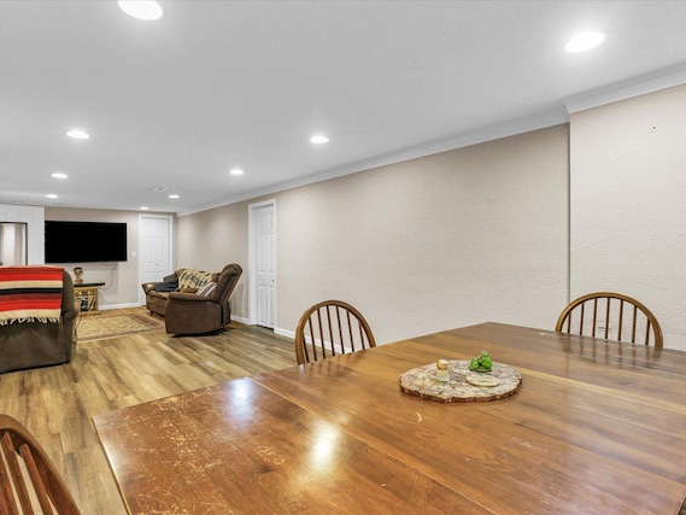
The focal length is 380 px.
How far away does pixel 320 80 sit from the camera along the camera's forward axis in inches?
87.1

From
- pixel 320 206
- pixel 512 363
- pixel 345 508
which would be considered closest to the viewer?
pixel 345 508

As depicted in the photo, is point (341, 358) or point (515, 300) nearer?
point (341, 358)

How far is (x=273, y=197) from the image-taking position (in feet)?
18.4

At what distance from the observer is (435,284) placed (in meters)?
3.52

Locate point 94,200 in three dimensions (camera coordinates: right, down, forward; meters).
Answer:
(-4.58, -1.04, 6.84)

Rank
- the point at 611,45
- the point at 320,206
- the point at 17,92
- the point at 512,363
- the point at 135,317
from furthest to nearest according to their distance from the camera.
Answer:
the point at 135,317
the point at 320,206
the point at 17,92
the point at 611,45
the point at 512,363

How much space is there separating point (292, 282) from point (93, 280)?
17.2 feet

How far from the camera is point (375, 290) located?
410cm

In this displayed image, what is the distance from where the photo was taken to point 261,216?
6.03 meters

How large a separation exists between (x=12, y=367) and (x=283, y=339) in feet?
9.67

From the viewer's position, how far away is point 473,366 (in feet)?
4.34

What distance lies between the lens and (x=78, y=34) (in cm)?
169

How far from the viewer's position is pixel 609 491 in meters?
0.69

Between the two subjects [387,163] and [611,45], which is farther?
[387,163]

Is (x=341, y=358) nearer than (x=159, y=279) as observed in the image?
Yes

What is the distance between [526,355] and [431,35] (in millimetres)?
1483

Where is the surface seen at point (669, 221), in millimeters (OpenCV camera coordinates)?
(1836, -203, 2211)

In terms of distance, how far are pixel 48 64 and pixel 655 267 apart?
3.53 meters

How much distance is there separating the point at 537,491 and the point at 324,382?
26.5 inches

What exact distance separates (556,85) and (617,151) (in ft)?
1.83

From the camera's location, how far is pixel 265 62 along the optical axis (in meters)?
1.99

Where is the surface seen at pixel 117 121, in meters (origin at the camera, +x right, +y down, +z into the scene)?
(-1.69, -1.02, 2.78)
